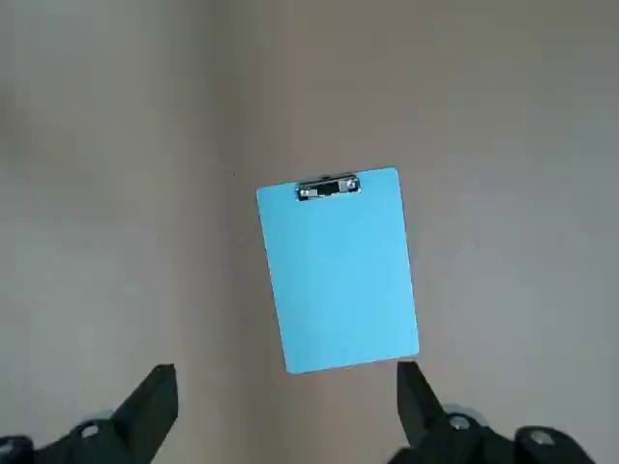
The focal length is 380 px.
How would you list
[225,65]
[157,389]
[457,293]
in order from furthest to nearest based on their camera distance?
[457,293]
[225,65]
[157,389]

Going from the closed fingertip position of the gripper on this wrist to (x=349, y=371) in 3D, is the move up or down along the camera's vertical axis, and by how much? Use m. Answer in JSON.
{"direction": "down", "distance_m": 0.170}

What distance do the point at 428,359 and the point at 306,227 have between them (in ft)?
0.965

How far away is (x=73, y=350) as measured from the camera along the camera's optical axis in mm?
598

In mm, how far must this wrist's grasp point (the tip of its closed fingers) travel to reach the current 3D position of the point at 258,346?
471

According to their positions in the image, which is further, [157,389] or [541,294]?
[541,294]

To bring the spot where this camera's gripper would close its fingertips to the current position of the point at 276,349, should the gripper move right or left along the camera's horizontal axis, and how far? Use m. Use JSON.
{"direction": "left", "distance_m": 0.047}

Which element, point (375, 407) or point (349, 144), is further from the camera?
point (375, 407)

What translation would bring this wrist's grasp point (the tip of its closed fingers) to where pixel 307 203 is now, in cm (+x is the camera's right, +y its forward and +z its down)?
(0.3, 42.9, -10.2)

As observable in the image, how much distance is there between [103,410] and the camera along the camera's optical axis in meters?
0.607

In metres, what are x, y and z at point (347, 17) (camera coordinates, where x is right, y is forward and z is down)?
(0.055, 0.558, -0.324)

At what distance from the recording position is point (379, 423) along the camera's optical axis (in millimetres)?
617

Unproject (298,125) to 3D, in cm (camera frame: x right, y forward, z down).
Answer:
(-1.9, 57.3, -16.6)

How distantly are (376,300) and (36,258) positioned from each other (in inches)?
21.34

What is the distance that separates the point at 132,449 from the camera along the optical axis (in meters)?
0.104

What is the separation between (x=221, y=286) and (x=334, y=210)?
0.216 meters

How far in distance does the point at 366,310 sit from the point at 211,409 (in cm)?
30.1

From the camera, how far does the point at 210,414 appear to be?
612mm

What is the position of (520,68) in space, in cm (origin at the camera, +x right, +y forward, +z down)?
(32.1, 56.7, -25.3)

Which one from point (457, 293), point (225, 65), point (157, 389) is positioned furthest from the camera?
point (457, 293)

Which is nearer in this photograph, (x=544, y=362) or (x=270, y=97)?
(x=270, y=97)

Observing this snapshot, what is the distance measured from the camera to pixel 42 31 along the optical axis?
552mm

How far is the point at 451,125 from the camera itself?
0.575 metres

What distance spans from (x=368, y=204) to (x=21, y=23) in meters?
0.580

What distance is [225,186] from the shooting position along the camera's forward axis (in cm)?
57.9

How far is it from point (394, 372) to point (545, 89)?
50.3 centimetres

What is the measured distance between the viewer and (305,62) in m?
0.563
